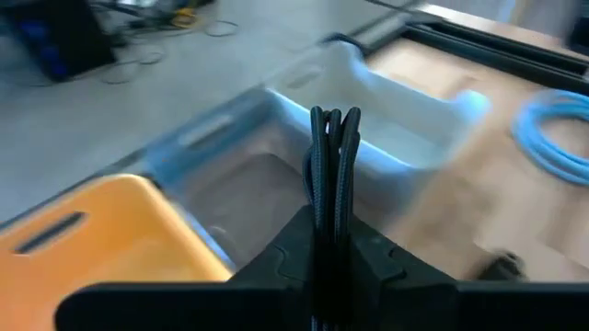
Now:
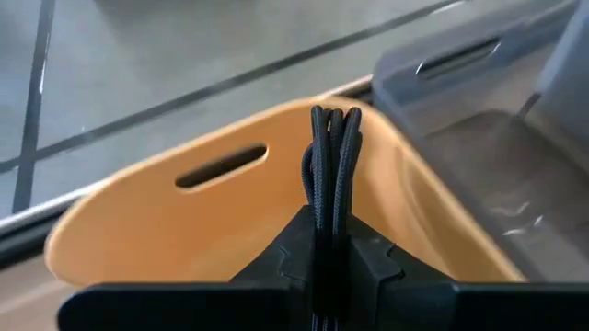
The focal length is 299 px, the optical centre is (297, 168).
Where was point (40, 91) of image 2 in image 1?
out of view
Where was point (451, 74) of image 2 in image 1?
[212, 142]
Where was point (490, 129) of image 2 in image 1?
[259, 166]
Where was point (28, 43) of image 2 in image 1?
out of view
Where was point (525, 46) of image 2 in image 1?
[257, 116]
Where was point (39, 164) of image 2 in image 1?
out of view
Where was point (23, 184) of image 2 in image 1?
out of view
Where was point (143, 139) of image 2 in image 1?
hidden
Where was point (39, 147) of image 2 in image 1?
out of view
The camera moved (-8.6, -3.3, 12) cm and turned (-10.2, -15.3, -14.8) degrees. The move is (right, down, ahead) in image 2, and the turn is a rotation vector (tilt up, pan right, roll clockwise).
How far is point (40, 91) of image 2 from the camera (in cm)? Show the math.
Same point in image 1: out of view, so can't triangulate
Estimated depth ≈ 177.1 cm
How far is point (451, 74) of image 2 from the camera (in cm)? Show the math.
Same point in image 1: (212, 142)
Lens distortion: small
Corrected for the turn = (212, 142) rotated by (10.2, 15.3, 14.8) degrees = (308, 78)
Parallax in x = 308 - 451 = -143 px
Pixels from centre = 308 - 297 = 11 px
Depth = (focal length · move right - pixels from centre · move ahead) / parallax = (299 · (-8.6) - 11 · 12) / (-143) = (-2571.4 - 132) / (-143) = -2703.4 / (-143) = 18.9 cm
